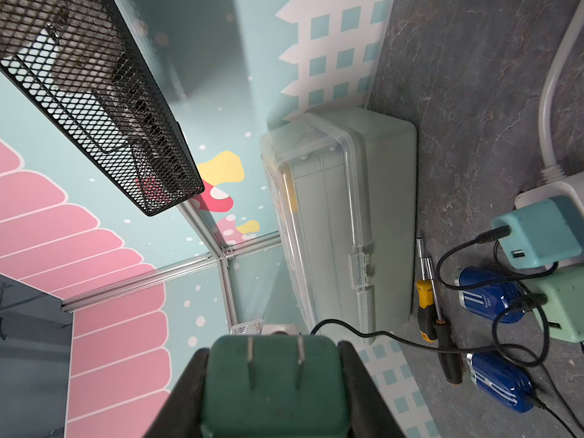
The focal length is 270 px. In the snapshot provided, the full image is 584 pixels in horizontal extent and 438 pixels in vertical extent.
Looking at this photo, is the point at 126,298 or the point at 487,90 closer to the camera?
the point at 487,90

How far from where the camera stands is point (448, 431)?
0.591 meters

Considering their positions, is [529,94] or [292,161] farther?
[292,161]

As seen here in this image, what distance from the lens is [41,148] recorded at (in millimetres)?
427

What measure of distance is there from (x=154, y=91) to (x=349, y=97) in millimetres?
410

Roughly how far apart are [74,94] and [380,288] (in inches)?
19.81

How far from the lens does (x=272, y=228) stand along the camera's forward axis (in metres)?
0.897

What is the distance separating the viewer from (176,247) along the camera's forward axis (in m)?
0.815

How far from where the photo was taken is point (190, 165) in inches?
12.96

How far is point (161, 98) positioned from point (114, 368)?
0.842 m

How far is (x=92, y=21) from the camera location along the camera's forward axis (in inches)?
7.51

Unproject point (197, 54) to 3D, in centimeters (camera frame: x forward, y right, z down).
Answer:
(39.4, -14.3, -23.1)

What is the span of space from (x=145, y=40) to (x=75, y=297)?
86.6 cm

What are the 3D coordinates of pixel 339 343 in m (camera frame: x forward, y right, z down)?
(0.093, 0.015, 0.039)

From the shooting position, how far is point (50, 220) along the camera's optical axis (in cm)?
55.7

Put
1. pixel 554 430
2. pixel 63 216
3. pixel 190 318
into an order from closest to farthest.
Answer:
pixel 554 430
pixel 63 216
pixel 190 318

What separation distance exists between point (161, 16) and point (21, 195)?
438 mm

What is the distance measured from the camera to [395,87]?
1.423 feet

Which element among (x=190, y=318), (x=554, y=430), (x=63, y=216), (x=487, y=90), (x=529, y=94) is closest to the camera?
(x=529, y=94)

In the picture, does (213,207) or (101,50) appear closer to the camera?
(101,50)

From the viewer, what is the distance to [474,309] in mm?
358

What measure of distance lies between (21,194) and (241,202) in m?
0.462

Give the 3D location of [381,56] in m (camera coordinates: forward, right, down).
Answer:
(0.445, 0.141, -0.242)
